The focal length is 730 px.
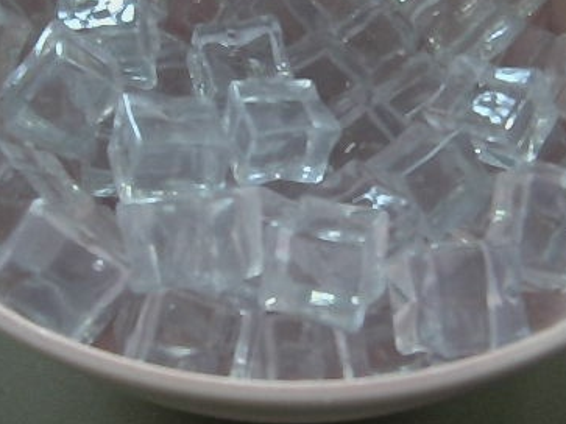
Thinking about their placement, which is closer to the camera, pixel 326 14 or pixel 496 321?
pixel 496 321

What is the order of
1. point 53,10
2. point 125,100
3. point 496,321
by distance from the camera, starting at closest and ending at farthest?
point 496,321, point 125,100, point 53,10

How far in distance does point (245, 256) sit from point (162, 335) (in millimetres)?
24

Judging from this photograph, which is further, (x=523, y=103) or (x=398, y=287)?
(x=523, y=103)

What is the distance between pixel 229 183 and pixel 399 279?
48 mm

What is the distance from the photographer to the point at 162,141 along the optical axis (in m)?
0.17

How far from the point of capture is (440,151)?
0.18 metres

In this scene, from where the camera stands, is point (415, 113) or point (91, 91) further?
point (415, 113)

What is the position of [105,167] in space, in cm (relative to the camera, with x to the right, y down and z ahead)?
(-4.4, -1.1, 18.0)

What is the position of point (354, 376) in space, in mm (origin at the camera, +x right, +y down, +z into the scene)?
(15, 34, 150)

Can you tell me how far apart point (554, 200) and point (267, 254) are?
64 millimetres

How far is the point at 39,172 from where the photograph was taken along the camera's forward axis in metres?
0.16

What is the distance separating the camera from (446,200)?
0.18 m

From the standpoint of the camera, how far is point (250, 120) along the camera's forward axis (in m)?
0.18

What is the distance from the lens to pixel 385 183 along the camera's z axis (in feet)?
0.59

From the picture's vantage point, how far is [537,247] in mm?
157

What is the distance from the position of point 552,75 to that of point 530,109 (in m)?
0.02

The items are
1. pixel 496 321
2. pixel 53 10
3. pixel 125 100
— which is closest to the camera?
pixel 496 321

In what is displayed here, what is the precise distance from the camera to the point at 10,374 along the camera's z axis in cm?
21.3

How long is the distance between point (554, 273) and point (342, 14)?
0.10 m

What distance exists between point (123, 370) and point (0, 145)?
75 mm

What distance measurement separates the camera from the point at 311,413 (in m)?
0.12

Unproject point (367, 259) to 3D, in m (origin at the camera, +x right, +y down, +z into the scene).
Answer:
(0.018, 0.010, 0.160)
